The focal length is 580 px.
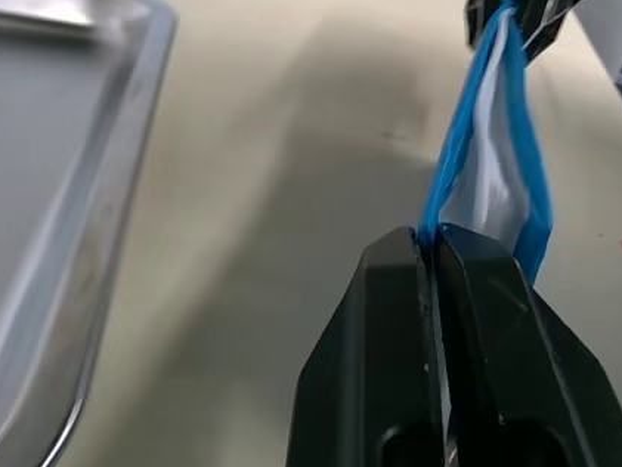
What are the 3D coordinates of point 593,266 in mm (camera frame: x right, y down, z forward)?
(113, 14, 224)

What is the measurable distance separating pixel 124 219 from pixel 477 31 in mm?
150

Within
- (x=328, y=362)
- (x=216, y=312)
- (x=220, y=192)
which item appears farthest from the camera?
(x=220, y=192)

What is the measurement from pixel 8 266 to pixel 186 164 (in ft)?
0.26

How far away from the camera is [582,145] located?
1.024 feet

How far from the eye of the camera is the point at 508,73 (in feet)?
0.44

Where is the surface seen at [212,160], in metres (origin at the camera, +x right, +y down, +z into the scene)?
(-0.039, -0.030, 0.238)

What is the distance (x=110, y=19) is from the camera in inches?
12.25

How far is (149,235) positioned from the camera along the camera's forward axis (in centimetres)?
19.8

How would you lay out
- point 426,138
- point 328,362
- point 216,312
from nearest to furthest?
point 328,362 < point 216,312 < point 426,138

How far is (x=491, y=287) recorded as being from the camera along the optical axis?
2.81 inches

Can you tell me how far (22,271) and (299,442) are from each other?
13.8cm

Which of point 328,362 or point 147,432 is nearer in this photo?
point 328,362

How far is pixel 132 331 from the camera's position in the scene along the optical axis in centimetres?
16.6

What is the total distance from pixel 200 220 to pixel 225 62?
0.14 metres

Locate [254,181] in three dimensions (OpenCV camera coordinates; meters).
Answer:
(-0.022, -0.021, 0.232)

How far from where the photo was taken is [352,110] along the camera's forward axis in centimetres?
29.7

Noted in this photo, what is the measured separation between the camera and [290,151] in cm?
25.5

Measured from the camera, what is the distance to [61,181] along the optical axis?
20.8 cm

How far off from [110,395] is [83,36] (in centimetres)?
22.3

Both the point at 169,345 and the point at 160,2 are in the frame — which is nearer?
the point at 169,345
